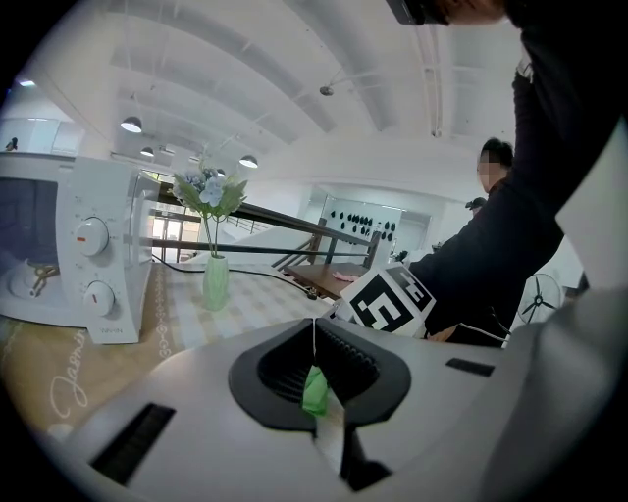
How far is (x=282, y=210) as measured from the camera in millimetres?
4390

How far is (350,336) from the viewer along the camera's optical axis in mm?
79

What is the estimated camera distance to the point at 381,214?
13.500ft

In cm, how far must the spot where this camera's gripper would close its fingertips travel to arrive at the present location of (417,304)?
8.4

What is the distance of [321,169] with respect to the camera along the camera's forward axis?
11.063 ft

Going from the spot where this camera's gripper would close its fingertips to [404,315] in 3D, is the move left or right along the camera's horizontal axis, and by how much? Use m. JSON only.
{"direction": "right", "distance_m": 0.070}

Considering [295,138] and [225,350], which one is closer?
[225,350]

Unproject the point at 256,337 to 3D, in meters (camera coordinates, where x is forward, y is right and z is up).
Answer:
(0.076, -0.033, -0.052)

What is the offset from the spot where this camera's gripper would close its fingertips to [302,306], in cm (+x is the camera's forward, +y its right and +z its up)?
(32.5, -4.0, -12.3)

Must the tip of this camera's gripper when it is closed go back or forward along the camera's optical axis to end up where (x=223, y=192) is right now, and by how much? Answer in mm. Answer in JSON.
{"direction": "forward", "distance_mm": 126}

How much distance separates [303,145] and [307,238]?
268.5cm

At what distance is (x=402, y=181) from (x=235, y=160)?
556.2 cm

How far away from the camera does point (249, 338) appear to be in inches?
2.92

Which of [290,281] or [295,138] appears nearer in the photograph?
[290,281]

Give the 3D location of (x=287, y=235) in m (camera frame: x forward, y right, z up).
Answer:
(2.918, -0.504, 0.253)

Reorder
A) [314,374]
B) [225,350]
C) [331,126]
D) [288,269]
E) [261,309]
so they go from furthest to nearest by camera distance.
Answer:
[331,126] → [288,269] → [261,309] → [314,374] → [225,350]

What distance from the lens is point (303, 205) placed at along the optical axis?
4.148 meters

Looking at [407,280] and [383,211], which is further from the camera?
[383,211]

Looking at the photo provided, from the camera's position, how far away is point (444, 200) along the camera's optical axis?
2.052 m

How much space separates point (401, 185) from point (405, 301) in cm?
298.8

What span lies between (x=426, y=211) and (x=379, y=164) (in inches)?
80.44

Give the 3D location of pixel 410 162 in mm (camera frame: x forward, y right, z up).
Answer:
(2266, 1822, 1621)

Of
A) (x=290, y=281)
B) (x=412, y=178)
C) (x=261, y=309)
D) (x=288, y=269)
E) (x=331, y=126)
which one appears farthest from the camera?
(x=331, y=126)

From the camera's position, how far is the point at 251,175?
494.4 cm

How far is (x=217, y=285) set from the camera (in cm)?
27.6

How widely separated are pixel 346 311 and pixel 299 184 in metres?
4.334

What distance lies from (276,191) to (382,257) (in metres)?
3.822
